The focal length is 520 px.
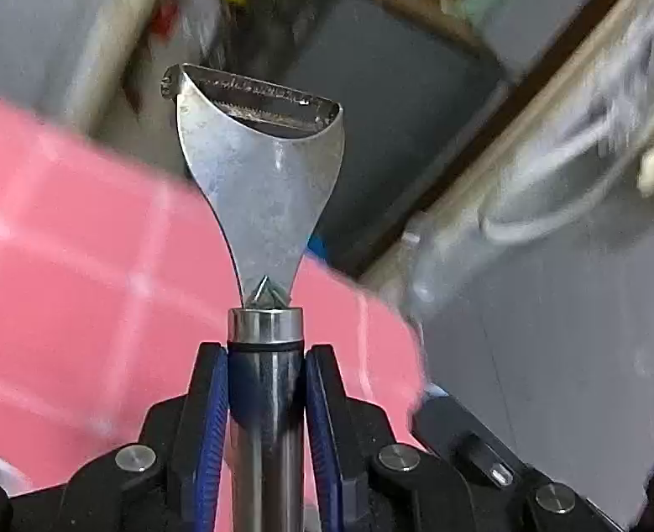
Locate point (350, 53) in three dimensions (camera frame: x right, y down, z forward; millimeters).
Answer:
(61, -475, 1095)

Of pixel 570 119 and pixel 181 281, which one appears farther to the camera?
pixel 570 119

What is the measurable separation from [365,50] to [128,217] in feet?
2.905

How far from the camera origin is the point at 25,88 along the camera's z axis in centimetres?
70.6

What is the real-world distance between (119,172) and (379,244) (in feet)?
2.729

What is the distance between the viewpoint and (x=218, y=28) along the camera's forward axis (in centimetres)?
156.1

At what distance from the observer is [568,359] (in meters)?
0.792

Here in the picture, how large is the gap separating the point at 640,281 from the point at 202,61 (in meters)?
1.450

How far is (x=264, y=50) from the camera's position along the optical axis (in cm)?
133.3

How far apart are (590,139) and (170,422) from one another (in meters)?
0.835

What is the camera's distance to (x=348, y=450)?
0.086 meters

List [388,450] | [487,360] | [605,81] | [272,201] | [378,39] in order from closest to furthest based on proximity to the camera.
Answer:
[388,450] < [272,201] < [605,81] < [487,360] < [378,39]

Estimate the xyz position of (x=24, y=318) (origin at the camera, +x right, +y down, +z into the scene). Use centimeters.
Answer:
(-18.2, 3.5, 27.5)

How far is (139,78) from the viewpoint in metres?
1.605

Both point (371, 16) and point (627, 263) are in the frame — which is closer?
point (627, 263)

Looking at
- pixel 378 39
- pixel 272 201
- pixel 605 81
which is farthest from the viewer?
pixel 378 39

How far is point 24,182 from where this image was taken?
12.66 inches

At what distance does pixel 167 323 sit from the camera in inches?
13.35

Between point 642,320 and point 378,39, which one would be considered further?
point 378,39

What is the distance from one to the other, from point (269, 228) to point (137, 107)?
178.7 centimetres

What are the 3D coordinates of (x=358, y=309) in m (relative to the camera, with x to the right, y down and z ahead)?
(0.031, 0.042, 0.498)

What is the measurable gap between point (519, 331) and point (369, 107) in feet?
2.088

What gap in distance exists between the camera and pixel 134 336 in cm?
31.8
